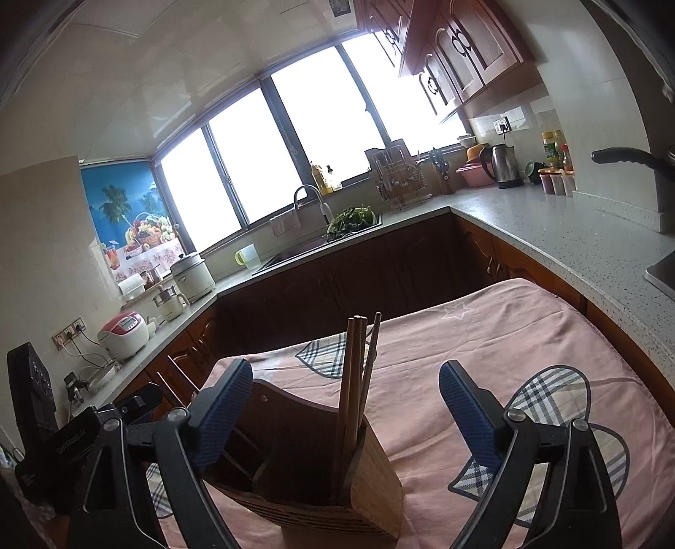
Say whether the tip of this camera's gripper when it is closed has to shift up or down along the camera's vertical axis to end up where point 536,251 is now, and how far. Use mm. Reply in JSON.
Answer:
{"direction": "up", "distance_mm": 117}

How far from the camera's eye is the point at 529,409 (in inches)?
8.58

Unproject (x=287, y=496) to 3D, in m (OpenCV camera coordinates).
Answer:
(-0.041, 0.153, 0.145)

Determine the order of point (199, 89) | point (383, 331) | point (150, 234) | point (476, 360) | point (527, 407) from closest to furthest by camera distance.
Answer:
point (527, 407) < point (476, 360) < point (383, 331) < point (199, 89) < point (150, 234)

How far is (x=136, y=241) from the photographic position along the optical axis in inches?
63.10

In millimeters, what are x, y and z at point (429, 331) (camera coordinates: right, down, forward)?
(156, 76, 450)

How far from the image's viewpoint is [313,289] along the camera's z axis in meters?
1.39

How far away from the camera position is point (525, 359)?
28.2 cm

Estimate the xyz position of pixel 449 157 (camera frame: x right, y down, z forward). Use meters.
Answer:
(0.686, -0.847, 1.414)

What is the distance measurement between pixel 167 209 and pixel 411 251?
2.26 meters

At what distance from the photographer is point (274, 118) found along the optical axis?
1696 millimetres

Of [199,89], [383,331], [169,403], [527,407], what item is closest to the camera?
[527,407]

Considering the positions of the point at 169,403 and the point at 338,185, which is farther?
the point at 338,185

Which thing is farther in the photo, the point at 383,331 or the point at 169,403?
the point at 169,403

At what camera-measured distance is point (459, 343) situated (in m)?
0.39

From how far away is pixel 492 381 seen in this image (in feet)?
0.94

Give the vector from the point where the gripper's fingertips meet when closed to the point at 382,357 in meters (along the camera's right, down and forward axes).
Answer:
(0.067, 0.081, 0.311)

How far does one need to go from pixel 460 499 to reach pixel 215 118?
8.668 ft

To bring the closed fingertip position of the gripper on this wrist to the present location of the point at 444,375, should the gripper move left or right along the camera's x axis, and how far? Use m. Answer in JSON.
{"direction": "right", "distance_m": 0.045}

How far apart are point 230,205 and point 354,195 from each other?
1123 mm

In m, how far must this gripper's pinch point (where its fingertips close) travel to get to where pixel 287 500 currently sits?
0.12

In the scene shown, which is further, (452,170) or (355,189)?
(355,189)

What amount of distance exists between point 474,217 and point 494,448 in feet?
2.95

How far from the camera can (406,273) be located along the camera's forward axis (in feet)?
4.21

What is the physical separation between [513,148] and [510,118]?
23.2 centimetres

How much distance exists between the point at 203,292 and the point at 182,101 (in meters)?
1.56

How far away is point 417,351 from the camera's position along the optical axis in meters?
0.41
